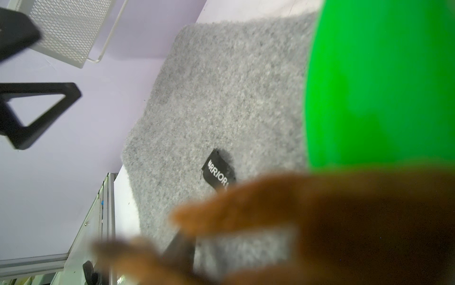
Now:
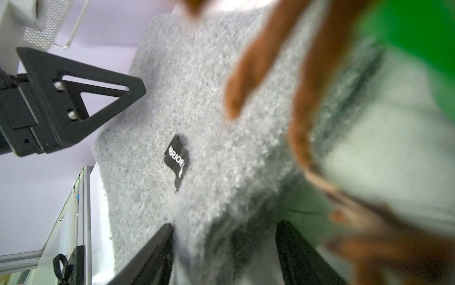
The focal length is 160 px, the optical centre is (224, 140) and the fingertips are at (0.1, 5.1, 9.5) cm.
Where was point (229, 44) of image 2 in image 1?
[278, 53]
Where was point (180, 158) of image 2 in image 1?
[222, 176]
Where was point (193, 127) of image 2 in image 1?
[236, 142]
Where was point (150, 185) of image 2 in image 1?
[185, 201]
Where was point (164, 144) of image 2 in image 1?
[201, 158]
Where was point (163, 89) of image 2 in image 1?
[197, 99]
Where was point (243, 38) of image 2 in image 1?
[297, 46]
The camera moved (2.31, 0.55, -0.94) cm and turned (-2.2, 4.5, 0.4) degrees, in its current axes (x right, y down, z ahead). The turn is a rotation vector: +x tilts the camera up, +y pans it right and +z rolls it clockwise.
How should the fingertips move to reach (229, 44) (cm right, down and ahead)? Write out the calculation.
Match in image 1: (278, 53)
Lens distortion: small
With the camera's turn undone = (278, 53) rotated by (2.2, -4.5, -0.4) degrees = (265, 47)
Shift in x = 265 - 229 = 36 px
Pixels from centre = 265 - 224 = 41 px
Depth = (focal length × move right - pixels from centre × move ahead) / shift = (160 × 2.31 - 41 × (-0.94)) / 36 = (369.6 - (-38.54)) / 36 = 408.14 / 36 = 11.3 cm
Right of the camera ≈ 0.3 cm
Down from the camera ≈ -6.4 cm
From the fingertips = (right, down, depth) - fingertips = (0.3, -6.4, 11.3) - (0.1, 5.1, 9.5) = (0.2, -11.5, 1.8) cm
Between the fingers? no
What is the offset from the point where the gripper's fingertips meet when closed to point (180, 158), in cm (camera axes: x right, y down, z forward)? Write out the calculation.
Match in image 1: (222, 176)
Lens distortion: small
With the camera's turn undone = (222, 176) rotated by (2.2, -4.5, -0.4) degrees = (210, 170)
Shift in x = 210 - 180 = 30 px
Pixels from centre = 210 - 224 = -14 px
Depth = (focal length × move right - pixels from centre × move ahead) / shift = (160 × 2.31 - (-14) × (-0.94)) / 30 = (369.6 - 13.16) / 30 = 356.44 / 30 = 11.9 cm
Right of the camera = (x - centre x) × depth / focal length = (180 - 224) × 11.9 / 160 = -3.3 cm
Down from the camera = (y - centre y) × depth / focal length = (158 - 140) × 11.9 / 160 = 1.3 cm
From the fingertips = (right, down, depth) - fingertips = (-3.3, 1.3, 11.9) - (0.1, 5.1, 9.5) = (-3.4, -3.8, 2.4) cm
Between the fingers? no
